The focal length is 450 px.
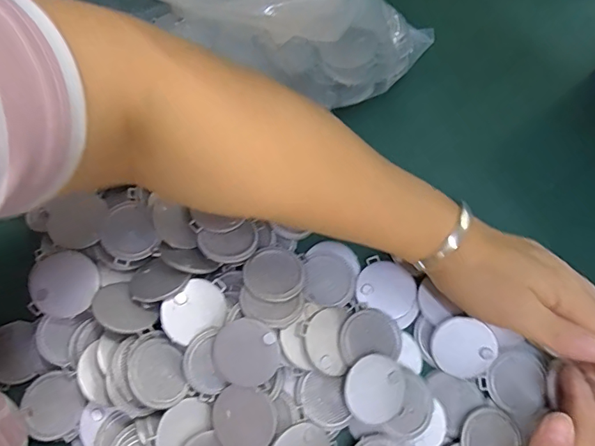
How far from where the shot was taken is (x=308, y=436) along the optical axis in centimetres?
26.6

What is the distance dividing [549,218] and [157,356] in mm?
300

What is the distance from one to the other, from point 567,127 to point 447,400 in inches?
9.20

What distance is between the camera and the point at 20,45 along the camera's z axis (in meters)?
0.143

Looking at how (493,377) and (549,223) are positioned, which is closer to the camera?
(493,377)

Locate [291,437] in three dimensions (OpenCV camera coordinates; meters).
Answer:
(-0.004, 0.125, 0.261)

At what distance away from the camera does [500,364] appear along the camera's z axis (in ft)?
1.005

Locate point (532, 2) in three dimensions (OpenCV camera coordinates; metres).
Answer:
(0.200, -0.189, 0.396)

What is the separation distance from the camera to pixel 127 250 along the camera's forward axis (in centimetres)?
29.1

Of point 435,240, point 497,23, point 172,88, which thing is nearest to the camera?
point 172,88

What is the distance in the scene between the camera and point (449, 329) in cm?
30.4

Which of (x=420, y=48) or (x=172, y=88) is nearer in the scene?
(x=172, y=88)

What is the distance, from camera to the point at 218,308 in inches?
11.26

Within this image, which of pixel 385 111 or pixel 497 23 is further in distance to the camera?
pixel 497 23

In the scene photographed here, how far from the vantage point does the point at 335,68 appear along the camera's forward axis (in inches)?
13.33

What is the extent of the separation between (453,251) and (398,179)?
0.181 ft

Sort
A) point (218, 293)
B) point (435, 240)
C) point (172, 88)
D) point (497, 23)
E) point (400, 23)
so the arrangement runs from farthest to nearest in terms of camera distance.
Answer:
1. point (497, 23)
2. point (400, 23)
3. point (218, 293)
4. point (435, 240)
5. point (172, 88)

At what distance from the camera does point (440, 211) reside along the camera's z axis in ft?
0.853

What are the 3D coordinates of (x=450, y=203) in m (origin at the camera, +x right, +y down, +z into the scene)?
(0.088, -0.011, 0.267)

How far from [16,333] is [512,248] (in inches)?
12.67

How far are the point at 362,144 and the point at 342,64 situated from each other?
0.415 feet

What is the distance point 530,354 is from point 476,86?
210 mm

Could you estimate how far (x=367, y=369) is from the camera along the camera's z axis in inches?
11.01
